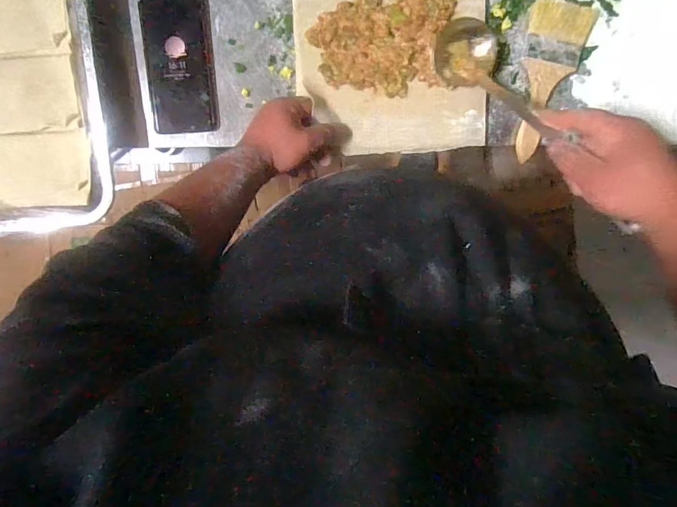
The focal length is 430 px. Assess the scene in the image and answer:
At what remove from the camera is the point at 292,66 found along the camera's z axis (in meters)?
0.509

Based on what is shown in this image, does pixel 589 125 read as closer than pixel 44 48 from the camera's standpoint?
Yes

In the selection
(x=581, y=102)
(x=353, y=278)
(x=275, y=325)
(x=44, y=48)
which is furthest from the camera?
(x=581, y=102)

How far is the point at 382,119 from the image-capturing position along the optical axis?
1.728ft

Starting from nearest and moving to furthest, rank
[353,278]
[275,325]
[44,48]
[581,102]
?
[275,325]
[353,278]
[44,48]
[581,102]

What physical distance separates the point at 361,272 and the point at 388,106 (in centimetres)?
23.8

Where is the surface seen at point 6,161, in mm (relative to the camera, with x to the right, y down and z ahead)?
(-414, -116, 497)

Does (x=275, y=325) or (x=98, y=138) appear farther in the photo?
(x=98, y=138)

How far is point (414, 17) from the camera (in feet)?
1.628

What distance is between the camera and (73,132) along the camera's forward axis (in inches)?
19.41

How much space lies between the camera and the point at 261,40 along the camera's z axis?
0.499m

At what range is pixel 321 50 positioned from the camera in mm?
493

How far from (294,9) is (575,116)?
0.330m

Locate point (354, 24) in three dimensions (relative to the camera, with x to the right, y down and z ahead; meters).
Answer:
(0.018, -0.275, 0.487)

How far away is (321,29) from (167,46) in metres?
0.186

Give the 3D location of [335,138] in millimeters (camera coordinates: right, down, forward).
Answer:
(-6, -139, 501)

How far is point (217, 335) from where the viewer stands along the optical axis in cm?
33.1

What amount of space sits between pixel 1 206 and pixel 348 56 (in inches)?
17.63

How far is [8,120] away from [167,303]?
38.9 cm

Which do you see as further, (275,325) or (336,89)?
(336,89)

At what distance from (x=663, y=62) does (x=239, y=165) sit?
55.0 cm

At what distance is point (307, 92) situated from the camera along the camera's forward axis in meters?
0.507

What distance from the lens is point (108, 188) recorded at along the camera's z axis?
48.0 cm
